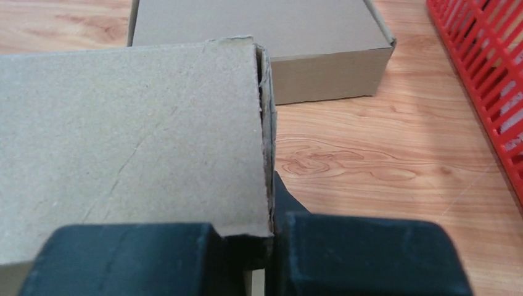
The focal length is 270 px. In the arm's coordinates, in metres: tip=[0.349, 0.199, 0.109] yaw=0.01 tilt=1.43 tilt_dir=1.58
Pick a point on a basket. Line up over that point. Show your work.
Basket: at (478, 24)
Spot straight below the gripper: (248, 178)
Offset right in the image: about 0.237 m
Offset up in the image: about 0.191 m
Image right, in the arm's axes = (cos(yaw), sin(yaw)) = (cos(0.01), sin(0.01)) = (1.000, 0.010)
Image up, in the arm's axes = (-sin(yaw), cos(yaw)) = (-0.010, 1.000)
Move = offset right * image right + offset up * image up = 0.237 * (1.000, 0.010) + 0.191 * (-0.010, 1.000) = (0.235, 0.193) m
New position = tip + move = (0.349, 0.199) + (0.235, 0.193) = (0.584, 0.392) m
Distance to move = sqrt(0.235^2 + 0.193^2) = 0.304 m
Lined up before the move (within 0.02 m)? 0.304 >= 0.02, so no
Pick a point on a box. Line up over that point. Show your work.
Box: at (327, 39)
Spot straight below the gripper: (248, 178)
Offset right in the image: about 0.074 m
Offset up in the image: about 0.161 m
Image right, in the arm's axes = (cos(yaw), sin(yaw)) = (cos(0.01), sin(0.01)) = (1.000, 0.010)
Image up, in the arm's axes = (-sin(yaw), cos(yaw)) = (-0.010, 1.000)
Move = offset right * image right + offset up * image up = 0.074 * (1.000, 0.010) + 0.161 * (-0.010, 1.000) = (0.072, 0.162) m
New position = tip + move = (0.349, 0.199) + (0.072, 0.162) = (0.421, 0.361) m
Distance to move = sqrt(0.072^2 + 0.162^2) = 0.177 m
Lined up before the move (within 0.02 m)? 0.177 >= 0.02, so no
